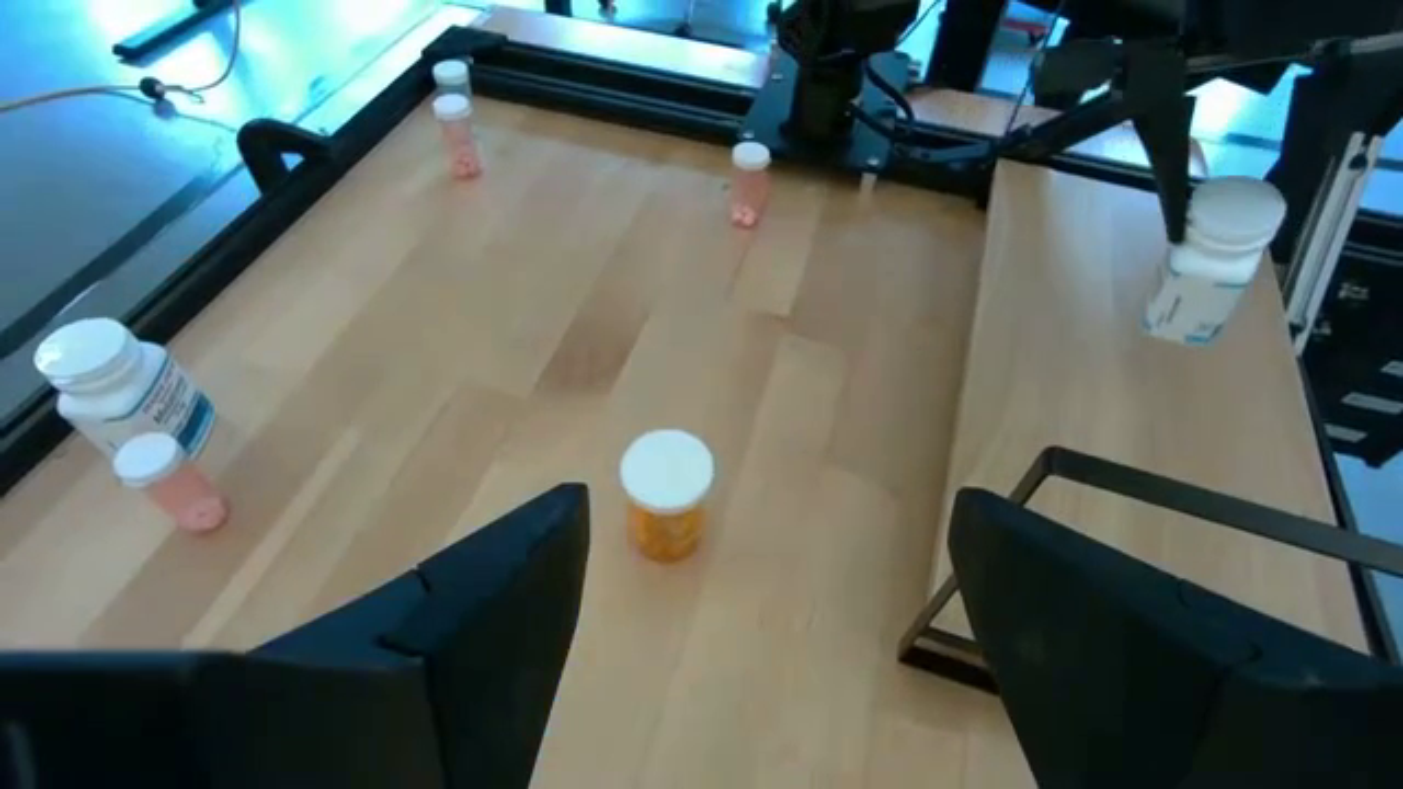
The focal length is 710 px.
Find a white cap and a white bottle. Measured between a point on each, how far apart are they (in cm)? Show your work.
White cap: at (665, 467), depth ≈ 34.3 cm
White bottle: at (128, 395), depth ≈ 35.8 cm
Offset in the image plane ≈ 27.7 cm
Depth offset = 35.8 − 34.3 = 1.5 cm
Straight-line distance = √(offset in the image plane² + depth offset²) = √(27.7² + 1.5²) = 27.7 cm
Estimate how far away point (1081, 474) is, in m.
0.216
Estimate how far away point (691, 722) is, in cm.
33.5
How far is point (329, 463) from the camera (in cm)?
41.1
